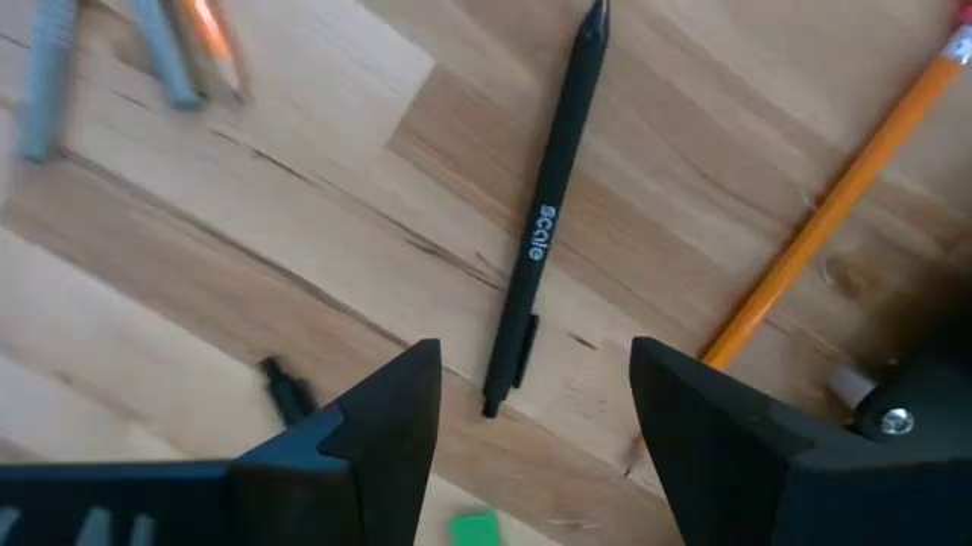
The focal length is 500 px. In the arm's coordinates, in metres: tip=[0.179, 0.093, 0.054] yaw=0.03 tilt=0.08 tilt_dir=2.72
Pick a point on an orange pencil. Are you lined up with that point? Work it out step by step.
Orange pencil: pixel (828, 214)
Where the gripper would land: (539, 271)
Error right in the picture ≈ 0.095 m
Error up in the picture ≈ 0.019 m
Picture right, in the arm's axes = (cos(yaw), sin(yaw)) = (cos(0.03), sin(0.03)) = (1.000, 0.030)
Picture up, in the arm's axes = (-sin(yaw), cos(yaw)) = (-0.030, 1.000)
Move = error right · picture right + error up · picture up = 0.095 · (1.000, 0.030) + 0.019 · (-0.030, 1.000) = (0.094, 0.022) m
Goal = tip + move = (0.179, 0.093) + (0.094, 0.022) = (0.273, 0.115) m
Distance to move = √(0.094² + 0.022²) = 0.097 m
Lined up (within 0.02 m)? 0.097 ≥ 0.02, so no
